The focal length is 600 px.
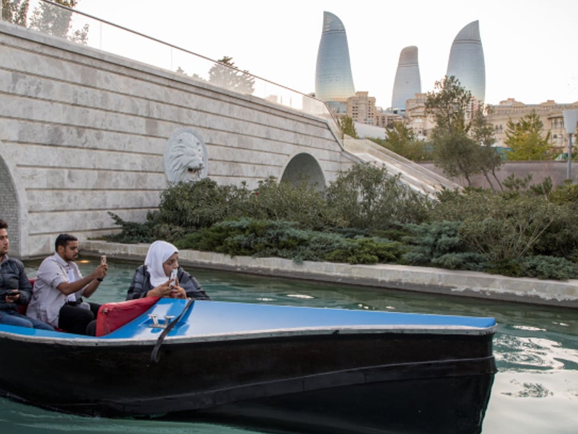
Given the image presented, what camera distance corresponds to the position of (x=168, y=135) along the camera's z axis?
711 inches

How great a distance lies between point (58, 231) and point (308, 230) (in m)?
5.97

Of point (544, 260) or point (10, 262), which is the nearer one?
point (10, 262)

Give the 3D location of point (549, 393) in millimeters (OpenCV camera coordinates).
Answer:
(2387, 1621, 5656)

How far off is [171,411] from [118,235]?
11132 millimetres

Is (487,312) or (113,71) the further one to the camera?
(113,71)

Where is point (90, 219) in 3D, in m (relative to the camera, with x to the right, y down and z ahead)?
(-5.06, 0.07, 15.27)

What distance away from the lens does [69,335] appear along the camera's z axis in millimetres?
4658

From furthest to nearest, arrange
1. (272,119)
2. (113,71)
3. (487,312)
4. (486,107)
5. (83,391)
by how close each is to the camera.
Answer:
(486,107) → (272,119) → (113,71) → (487,312) → (83,391)

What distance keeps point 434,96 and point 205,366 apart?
143 ft

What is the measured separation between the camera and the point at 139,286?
234 inches

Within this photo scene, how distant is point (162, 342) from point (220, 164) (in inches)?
669

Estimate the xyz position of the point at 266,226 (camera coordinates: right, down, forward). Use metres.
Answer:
(-0.49, 0.20, 12.79)

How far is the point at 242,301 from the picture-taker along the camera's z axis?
9346mm

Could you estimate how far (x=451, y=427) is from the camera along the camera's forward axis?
165 inches

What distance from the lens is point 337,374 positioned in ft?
13.7

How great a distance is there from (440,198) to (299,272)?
24.1ft

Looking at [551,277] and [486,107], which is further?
[486,107]

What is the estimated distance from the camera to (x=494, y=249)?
34.8 feet

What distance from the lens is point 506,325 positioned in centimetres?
814

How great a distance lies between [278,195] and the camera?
14889 mm

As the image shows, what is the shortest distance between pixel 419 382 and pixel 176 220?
1218 cm

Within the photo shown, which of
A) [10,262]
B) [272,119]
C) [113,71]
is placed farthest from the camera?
[272,119]
